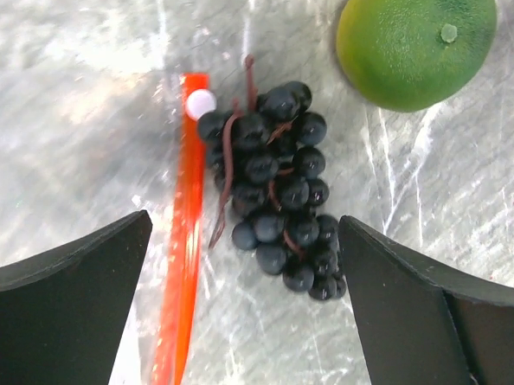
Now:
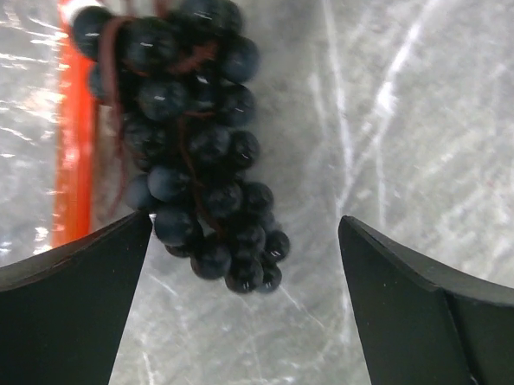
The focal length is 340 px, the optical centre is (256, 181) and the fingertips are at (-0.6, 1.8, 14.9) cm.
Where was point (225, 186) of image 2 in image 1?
[305, 221]
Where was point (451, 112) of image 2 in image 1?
[478, 146]
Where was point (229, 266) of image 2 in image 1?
[313, 281]
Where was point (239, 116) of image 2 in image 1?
[312, 170]
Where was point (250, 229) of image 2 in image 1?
[325, 252]
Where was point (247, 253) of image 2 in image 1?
[323, 270]
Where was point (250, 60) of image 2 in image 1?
[319, 129]
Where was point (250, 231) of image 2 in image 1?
[325, 253]
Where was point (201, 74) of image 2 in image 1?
[282, 141]
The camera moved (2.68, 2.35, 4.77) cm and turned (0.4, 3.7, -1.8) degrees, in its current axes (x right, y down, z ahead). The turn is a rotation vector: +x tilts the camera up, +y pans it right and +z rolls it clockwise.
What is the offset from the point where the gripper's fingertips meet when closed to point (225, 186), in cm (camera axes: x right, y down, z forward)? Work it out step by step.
Match in image 1: (305, 221)
Lens distortion: small
Corrected for the turn = (305, 221) rotated by (-0.4, -3.7, 1.8) degrees = (281, 224)
Parallax in x = 281 - 225 = 56 px
Pixels from centre = 281 - 256 = 25 px
Depth = (focal length * move right - pixels from centre * move ahead) / parallax = (340 * 2.68 - 25 * 4.77) / 56 = (911.2 - 119.25) / 56 = 791.95 / 56 = 14.1 cm
Right of the camera = (x - centre x) * depth / focal length = (225 - 256) * 14.1 / 340 = -1.3 cm
Down from the camera = (y - centre y) * depth / focal length = (186 - 181) * 14.1 / 340 = 0.2 cm
Offset = (right, down, depth) - fingertips = (-1.3, 0.2, 14.1) - (-0.6, 1.8, 14.9) = (-0.7, -1.6, -0.8) cm
Is that point where the fingertips would close? maybe
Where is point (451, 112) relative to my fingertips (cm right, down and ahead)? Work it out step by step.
Match in image 1: (478, 146)
Lens distortion: small
Corrected for the turn = (478, 146) rotated by (-0.4, -3.7, 1.8) degrees = (449, 156)
Parallax in y = 156 - 112 = 44 px
Pixels from centre = 156 - 181 = -25 px
Depth = (focal length * move down - pixels from centre * move ahead) / parallax = (340 * 2.35 - (-25) * 4.77) / 44 = (799 - (-119.25)) / 44 = 918.25 / 44 = 20.9 cm
Right of the camera = (x - centre x) * depth / focal length = (451 - 256) * 20.9 / 340 = 12.0 cm
Down from the camera = (y - centre y) * depth / focal length = (112 - 181) * 20.9 / 340 = -4.2 cm
Offset = (right, down, depth) - fingertips = (12.0, -4.2, 20.9) - (-0.6, 1.8, 14.9) = (12.6, -6.0, 6.0) cm
Is that point where the fingertips would close? no
